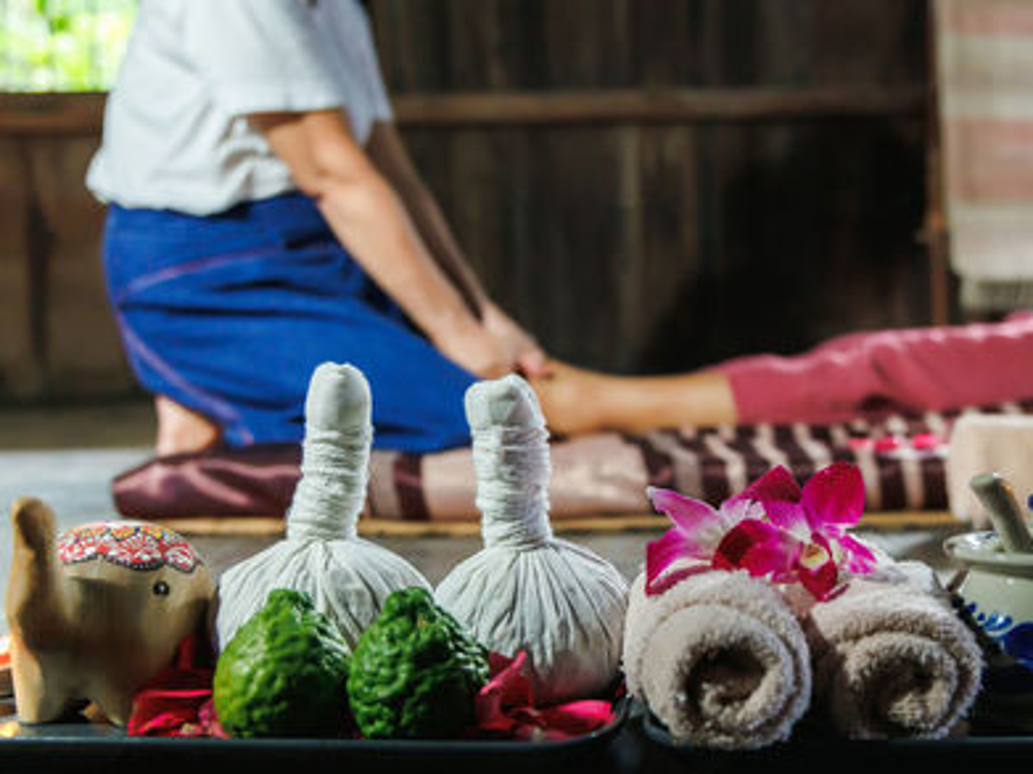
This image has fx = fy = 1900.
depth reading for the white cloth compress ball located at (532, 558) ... 45.1 in
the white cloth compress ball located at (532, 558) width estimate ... 3.9 in
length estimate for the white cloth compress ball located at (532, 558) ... 7.7 in
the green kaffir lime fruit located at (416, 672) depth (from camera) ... 41.1 in
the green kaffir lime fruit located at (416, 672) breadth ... 3.0 in
